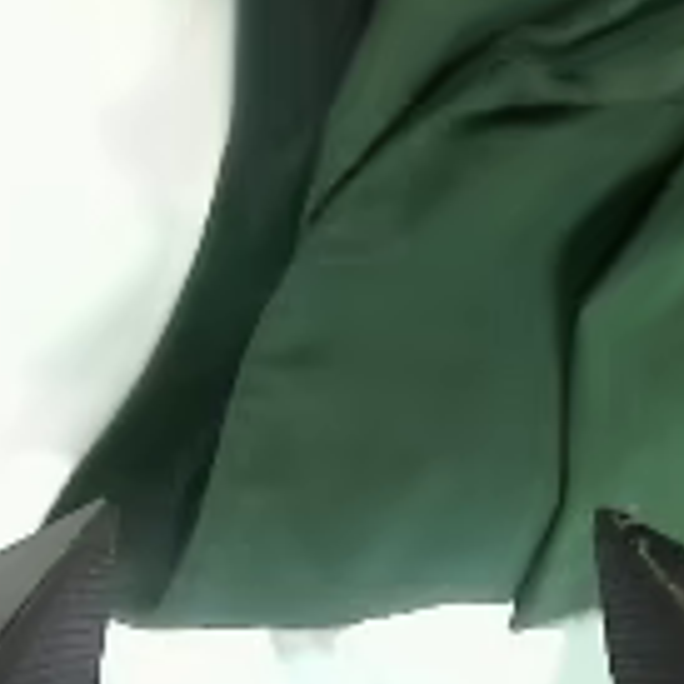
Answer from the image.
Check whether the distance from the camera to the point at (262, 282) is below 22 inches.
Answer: Yes
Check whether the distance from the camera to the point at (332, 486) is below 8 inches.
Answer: No
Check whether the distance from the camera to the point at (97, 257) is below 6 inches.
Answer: No
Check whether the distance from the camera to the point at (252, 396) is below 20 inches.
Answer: Yes
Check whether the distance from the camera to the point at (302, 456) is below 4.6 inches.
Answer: No
